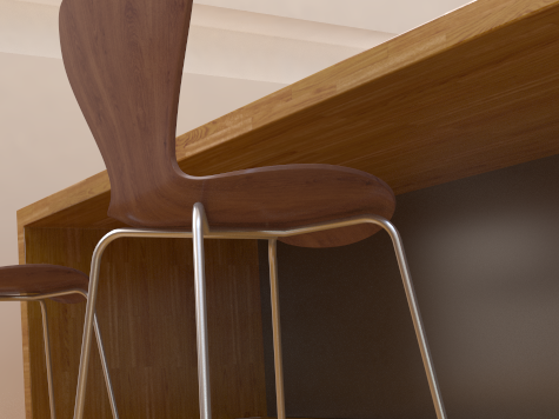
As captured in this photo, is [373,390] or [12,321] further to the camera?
[12,321]

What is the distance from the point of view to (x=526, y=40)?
1.36 metres

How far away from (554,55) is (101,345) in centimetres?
125

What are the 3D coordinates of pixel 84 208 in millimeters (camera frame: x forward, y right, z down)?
(2528, -472, 0)

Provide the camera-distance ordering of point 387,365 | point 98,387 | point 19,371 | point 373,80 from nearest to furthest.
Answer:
point 373,80 < point 387,365 < point 98,387 < point 19,371

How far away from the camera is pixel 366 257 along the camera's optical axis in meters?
2.69

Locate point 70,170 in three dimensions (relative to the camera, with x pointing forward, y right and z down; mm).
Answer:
(3482, -695, -129)

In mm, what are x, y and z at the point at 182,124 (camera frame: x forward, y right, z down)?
(3742, -343, -300)

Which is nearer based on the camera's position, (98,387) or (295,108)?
(295,108)

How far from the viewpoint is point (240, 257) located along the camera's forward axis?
3.11 metres

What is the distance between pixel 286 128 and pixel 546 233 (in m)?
0.70

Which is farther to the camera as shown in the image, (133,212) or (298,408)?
(298,408)

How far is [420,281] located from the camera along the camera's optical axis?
98.9 inches

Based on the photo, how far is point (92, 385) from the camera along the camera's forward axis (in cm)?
279

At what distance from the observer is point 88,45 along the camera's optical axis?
1401mm

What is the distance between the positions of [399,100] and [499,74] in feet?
0.58

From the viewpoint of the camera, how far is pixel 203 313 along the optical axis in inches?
46.0

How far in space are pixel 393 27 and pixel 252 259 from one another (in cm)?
160

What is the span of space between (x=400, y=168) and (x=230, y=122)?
520 mm

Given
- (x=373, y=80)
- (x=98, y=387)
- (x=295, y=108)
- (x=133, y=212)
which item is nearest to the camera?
(x=133, y=212)

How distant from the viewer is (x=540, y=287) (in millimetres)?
2190

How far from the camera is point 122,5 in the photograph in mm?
1307

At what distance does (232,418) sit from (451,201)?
1.01 m
